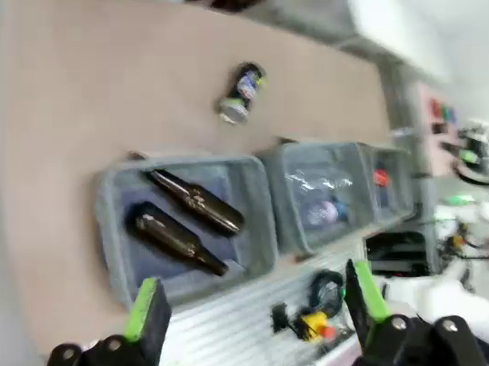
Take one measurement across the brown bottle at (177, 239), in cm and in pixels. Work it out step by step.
Real size: about 5.2 cm
Edges: (168, 254), (186, 228)
Size in the image = sqrt((186 - 168)^2 + (254 - 228)^2) = 32 px
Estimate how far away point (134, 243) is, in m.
0.51
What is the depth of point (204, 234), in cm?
59.6
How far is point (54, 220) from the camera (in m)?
0.43
